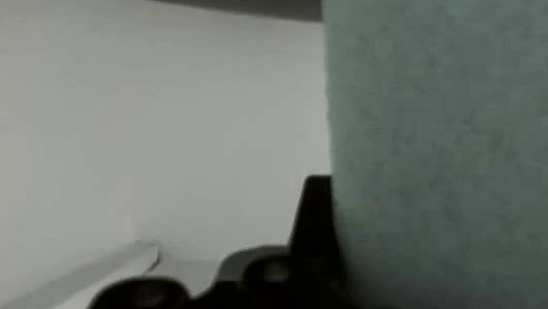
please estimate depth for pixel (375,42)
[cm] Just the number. 10.6
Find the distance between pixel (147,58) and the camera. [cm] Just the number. 53.9
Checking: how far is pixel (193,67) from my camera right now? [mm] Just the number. 540
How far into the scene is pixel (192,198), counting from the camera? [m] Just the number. 0.550
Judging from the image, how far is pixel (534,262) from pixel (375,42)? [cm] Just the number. 3.9
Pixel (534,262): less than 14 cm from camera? yes
